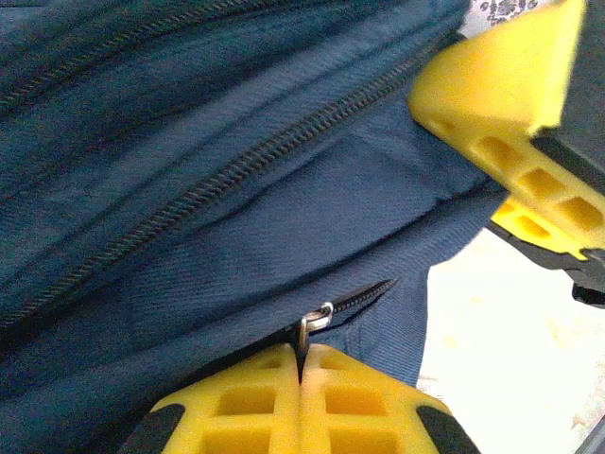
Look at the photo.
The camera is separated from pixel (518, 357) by 0.390 m.
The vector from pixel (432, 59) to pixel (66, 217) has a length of 0.093 m.
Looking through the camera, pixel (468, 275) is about 0.406 m away.
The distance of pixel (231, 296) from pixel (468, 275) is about 0.390 m.
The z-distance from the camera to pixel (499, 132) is 0.081 m.
